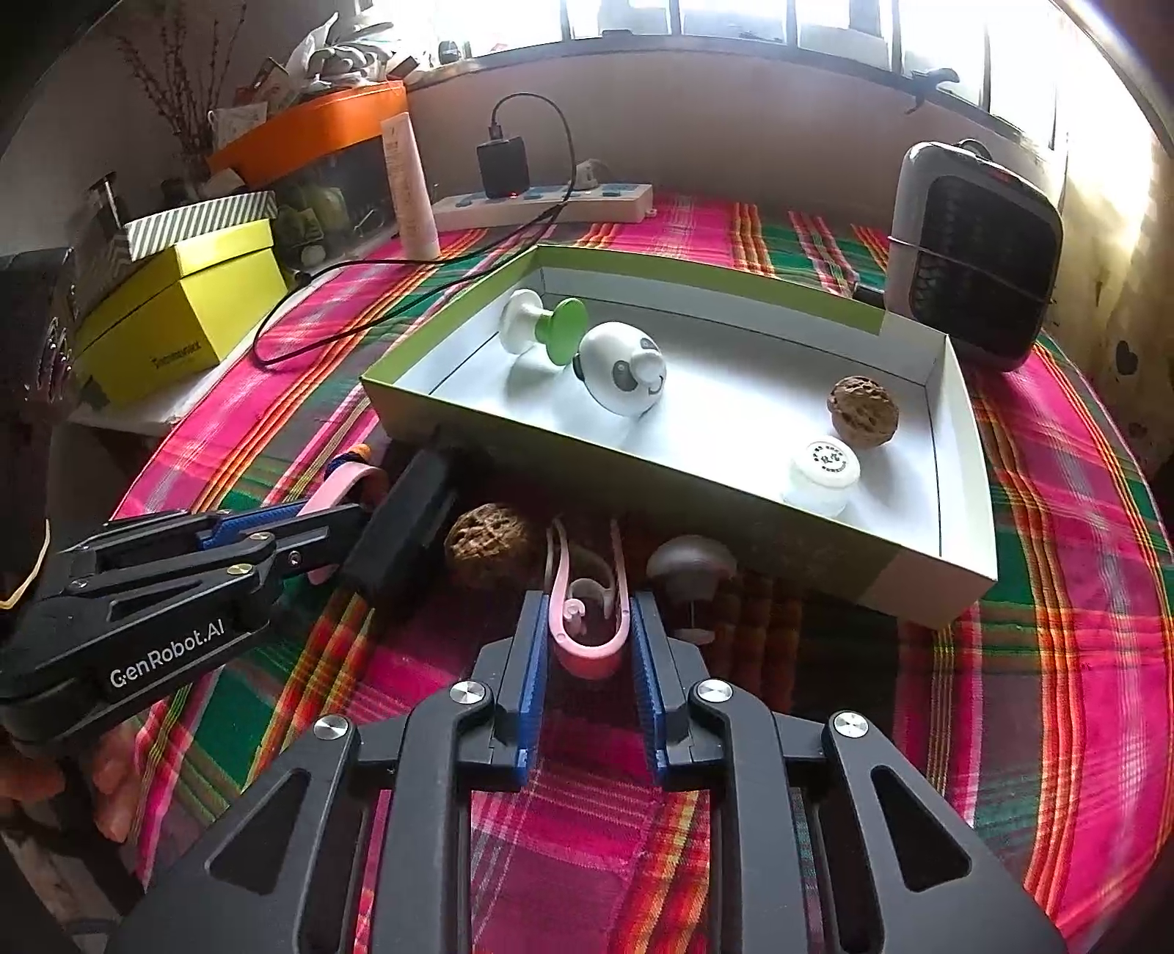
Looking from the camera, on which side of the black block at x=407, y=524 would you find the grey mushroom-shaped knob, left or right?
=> right
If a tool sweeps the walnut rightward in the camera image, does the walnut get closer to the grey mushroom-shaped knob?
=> yes
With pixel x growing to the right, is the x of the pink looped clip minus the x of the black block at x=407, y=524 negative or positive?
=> positive
